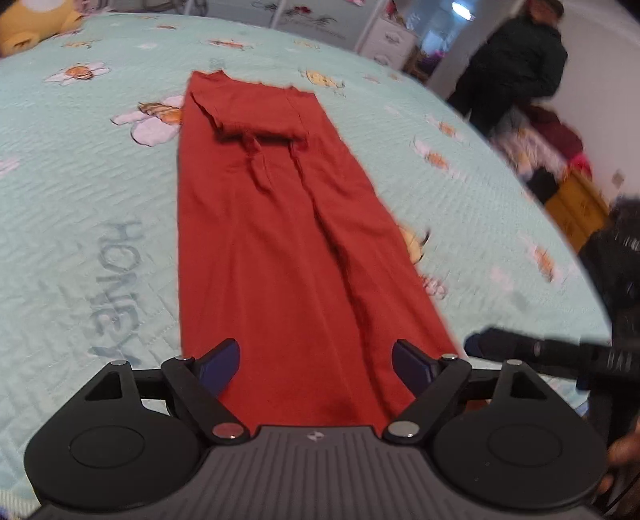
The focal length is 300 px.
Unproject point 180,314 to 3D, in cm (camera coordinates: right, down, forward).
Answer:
(-8.8, 2.8, 18.1)

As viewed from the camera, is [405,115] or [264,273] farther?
[405,115]

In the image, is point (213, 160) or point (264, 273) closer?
point (264, 273)

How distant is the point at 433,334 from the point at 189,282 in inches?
8.22

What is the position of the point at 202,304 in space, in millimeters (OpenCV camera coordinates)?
(-75, 22, 189)

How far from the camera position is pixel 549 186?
1.141 m

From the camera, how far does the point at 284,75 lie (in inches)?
22.65

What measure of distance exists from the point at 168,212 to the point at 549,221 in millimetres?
1059

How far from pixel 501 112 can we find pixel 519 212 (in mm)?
933

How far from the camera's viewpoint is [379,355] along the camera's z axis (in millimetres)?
215

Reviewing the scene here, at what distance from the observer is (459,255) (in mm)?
356

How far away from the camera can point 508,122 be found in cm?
127.0

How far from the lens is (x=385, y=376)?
0.206 meters

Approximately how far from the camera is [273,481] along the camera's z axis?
0.149 ft

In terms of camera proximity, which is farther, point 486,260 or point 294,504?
point 486,260

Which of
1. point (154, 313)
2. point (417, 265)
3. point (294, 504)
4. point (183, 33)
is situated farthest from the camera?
point (183, 33)

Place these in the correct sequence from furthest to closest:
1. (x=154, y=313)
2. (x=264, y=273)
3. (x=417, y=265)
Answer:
(x=417, y=265), (x=264, y=273), (x=154, y=313)

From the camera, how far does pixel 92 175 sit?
0.221 m

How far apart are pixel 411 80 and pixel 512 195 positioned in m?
1.040

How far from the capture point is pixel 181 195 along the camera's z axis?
241 millimetres

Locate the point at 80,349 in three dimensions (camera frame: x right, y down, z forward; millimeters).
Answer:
(-148, 49, 140)

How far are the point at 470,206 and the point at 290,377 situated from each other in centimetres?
46.7

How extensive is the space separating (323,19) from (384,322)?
2.365 m
